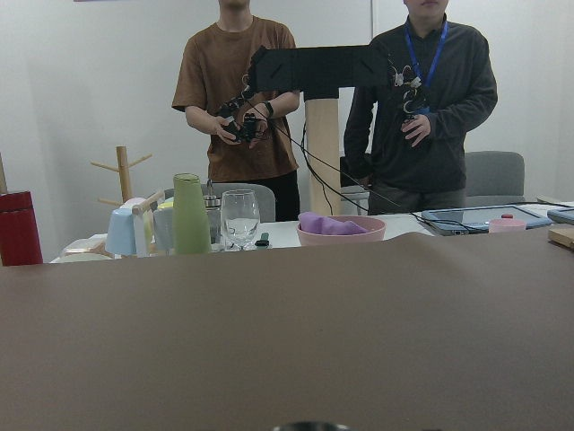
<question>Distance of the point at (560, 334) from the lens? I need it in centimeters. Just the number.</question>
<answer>39.6</answer>
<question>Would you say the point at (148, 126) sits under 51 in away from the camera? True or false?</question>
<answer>false</answer>
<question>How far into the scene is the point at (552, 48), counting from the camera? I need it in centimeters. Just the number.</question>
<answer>262.1</answer>
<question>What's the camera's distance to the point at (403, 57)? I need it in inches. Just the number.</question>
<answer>58.7</answer>
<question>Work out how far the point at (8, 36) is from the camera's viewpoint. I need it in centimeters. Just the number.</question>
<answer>230.6</answer>
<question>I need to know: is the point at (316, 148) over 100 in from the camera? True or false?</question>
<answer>false</answer>
